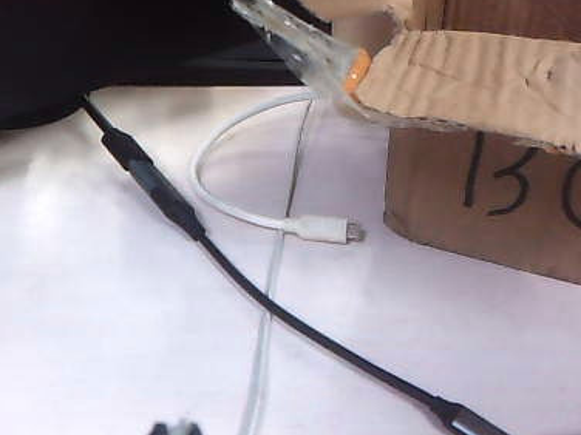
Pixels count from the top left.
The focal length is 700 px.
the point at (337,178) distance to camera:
40.6 centimetres.
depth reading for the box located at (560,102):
23.7 centimetres.
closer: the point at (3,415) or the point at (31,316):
The point at (3,415).
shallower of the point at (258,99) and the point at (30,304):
The point at (30,304).
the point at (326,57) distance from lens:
27.8 centimetres.
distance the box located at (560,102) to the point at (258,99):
26.8 centimetres.
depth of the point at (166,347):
29.5 centimetres.
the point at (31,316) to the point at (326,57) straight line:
16.8 centimetres.
